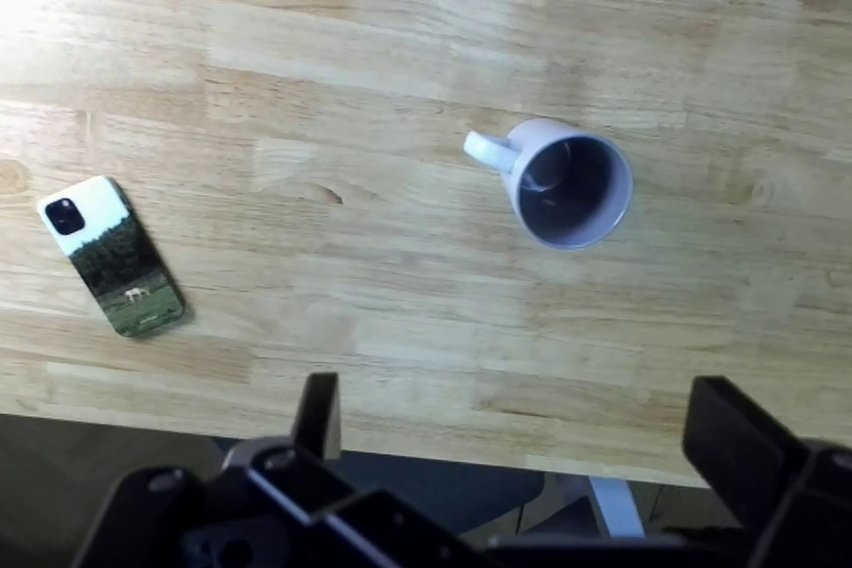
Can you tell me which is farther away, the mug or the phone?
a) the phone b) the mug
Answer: a) the phone
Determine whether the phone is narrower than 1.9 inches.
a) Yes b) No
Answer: b) No
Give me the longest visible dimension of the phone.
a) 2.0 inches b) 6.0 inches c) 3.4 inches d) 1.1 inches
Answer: b) 6.0 inches
